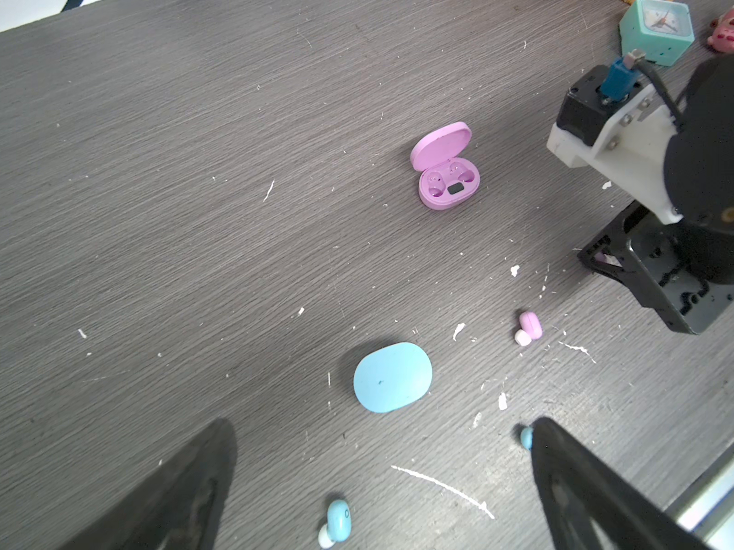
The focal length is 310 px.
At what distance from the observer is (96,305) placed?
26.7 centimetres

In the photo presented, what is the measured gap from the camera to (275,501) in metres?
0.22

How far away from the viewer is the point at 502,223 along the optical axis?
11.31 inches

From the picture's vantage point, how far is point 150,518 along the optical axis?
0.217 ft

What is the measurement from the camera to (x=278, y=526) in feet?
0.72

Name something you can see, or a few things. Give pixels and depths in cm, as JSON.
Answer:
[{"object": "closed blue case", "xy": [392, 377], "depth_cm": 22.3}, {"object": "open pink charging case", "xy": [447, 176], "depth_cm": 27.9}]

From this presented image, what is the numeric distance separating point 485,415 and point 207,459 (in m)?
0.21

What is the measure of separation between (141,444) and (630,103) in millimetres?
389

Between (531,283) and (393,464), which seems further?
(531,283)

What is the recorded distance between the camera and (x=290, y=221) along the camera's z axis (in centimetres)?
28.9

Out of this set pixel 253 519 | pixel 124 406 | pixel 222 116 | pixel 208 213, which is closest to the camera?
pixel 253 519

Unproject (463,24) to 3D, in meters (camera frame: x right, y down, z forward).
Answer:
(0.120, -0.292, 0.369)

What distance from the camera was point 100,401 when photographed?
0.802ft

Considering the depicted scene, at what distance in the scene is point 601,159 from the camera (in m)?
0.19

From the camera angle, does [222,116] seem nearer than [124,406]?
No

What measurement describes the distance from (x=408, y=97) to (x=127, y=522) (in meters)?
0.37

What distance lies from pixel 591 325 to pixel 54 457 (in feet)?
1.40

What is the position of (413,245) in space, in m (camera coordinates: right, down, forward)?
(0.043, -0.026, 0.281)
